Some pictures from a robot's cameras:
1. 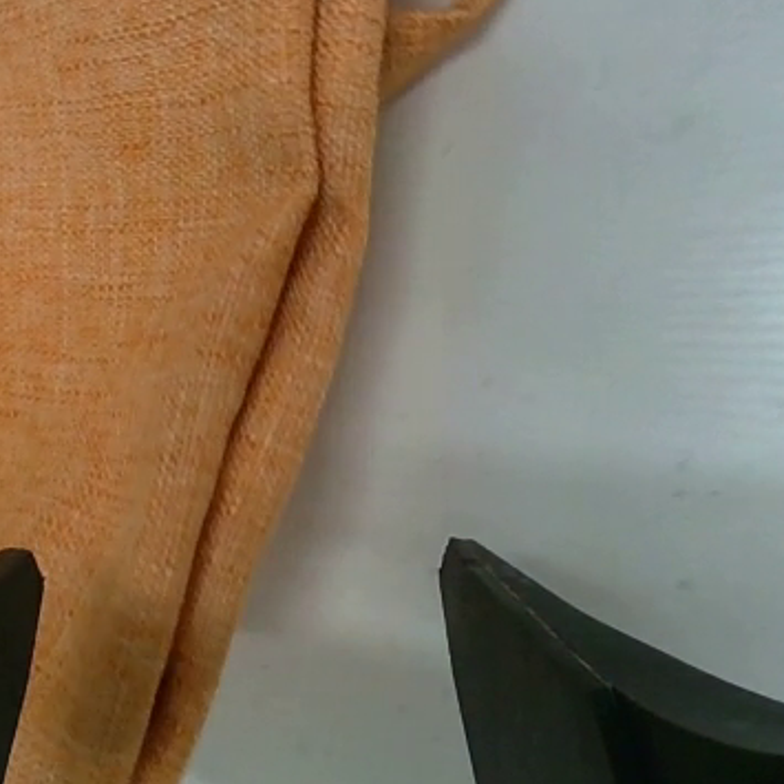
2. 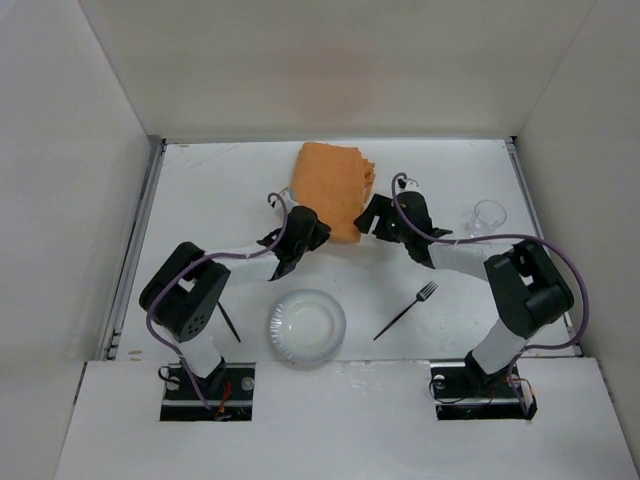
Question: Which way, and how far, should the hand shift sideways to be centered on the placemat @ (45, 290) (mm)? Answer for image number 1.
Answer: 47 to the left

